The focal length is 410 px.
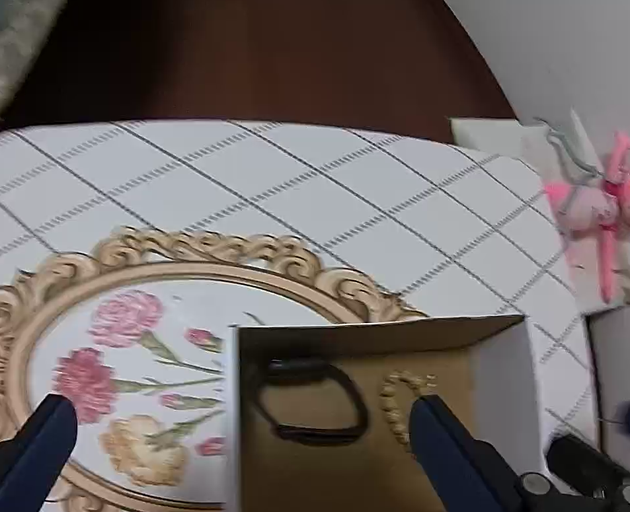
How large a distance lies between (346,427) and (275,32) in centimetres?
115.0

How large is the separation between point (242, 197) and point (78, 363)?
0.163 m

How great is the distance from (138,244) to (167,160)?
0.074 meters

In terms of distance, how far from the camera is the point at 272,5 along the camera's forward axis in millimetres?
1143

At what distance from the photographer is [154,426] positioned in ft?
0.697

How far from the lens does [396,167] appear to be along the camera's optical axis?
0.335 m

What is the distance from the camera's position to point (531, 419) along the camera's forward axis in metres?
0.202

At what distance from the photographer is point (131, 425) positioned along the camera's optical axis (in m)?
0.209

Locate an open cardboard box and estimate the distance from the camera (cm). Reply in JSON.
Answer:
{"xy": [505, 398], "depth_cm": 23.0}

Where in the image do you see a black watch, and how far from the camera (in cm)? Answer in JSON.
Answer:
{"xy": [313, 402], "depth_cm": 23.7}

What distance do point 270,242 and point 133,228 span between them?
97 millimetres

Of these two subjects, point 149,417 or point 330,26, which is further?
point 330,26

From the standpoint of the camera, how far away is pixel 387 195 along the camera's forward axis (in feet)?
1.049

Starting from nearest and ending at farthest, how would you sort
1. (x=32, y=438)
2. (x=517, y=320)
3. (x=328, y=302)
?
(x=32, y=438) → (x=517, y=320) → (x=328, y=302)

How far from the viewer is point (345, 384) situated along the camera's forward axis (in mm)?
234

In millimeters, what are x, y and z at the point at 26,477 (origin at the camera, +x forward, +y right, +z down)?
(62, -62, 49)

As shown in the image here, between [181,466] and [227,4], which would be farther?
[227,4]

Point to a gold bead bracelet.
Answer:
(390, 405)

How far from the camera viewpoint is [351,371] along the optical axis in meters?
0.250

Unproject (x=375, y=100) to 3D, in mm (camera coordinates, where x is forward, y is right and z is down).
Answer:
(1027, 174, -413)
